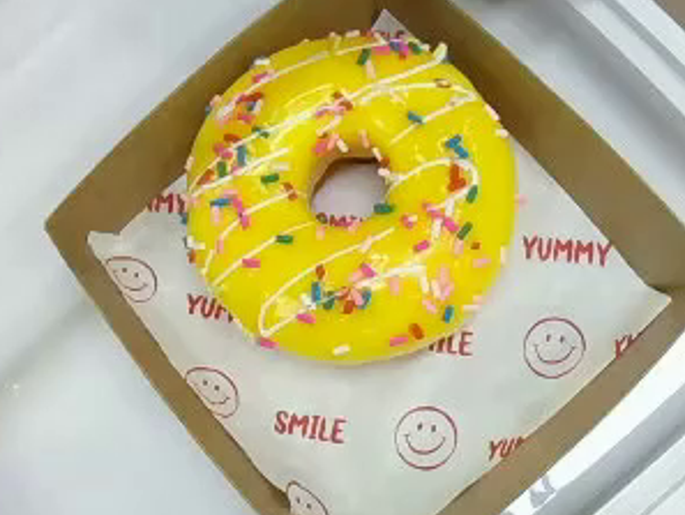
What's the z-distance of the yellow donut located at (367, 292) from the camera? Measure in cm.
21.1 centimetres
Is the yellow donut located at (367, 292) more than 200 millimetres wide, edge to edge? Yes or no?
no
